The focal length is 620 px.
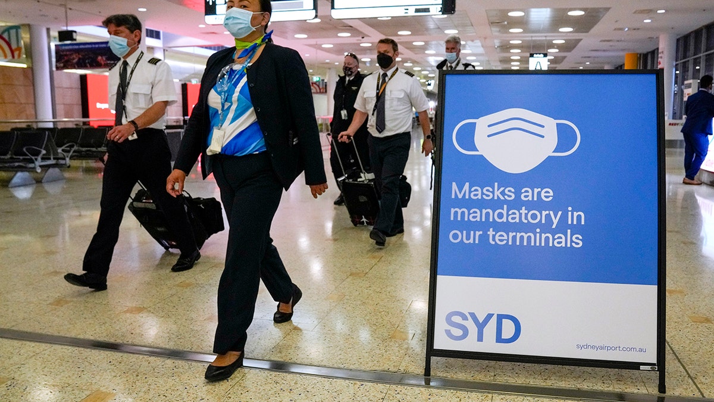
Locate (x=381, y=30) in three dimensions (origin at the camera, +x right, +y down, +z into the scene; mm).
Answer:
(645, -4571, 16562)

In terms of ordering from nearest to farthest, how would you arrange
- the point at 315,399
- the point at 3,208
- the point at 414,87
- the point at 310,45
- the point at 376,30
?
1. the point at 315,399
2. the point at 414,87
3. the point at 3,208
4. the point at 376,30
5. the point at 310,45

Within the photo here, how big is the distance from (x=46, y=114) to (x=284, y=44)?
791 cm

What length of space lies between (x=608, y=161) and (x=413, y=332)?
127 centimetres

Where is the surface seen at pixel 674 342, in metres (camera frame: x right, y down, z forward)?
(1.49, 0.66, 2.90)

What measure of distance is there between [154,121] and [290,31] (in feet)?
47.2

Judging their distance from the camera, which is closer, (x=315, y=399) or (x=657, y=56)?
(x=315, y=399)

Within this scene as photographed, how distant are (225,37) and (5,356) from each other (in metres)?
17.6

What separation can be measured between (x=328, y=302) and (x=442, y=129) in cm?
152

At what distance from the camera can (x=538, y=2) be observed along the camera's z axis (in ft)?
42.2

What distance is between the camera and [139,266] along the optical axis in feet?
14.8

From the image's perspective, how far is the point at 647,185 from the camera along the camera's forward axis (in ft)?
7.64

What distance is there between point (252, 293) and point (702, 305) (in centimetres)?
254

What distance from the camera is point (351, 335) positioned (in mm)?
3033

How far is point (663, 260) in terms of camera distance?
2.31m

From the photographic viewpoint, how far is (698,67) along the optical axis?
58.6 feet

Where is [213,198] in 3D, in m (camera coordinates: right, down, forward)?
(-1.13, -0.02, 4.85)

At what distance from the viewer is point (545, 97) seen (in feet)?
7.85

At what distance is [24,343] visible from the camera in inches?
116

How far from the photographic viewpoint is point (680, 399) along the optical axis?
2.32 metres

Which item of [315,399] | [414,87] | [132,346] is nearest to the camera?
[315,399]

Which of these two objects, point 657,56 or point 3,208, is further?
point 657,56

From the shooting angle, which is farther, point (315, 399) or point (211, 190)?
point (211, 190)
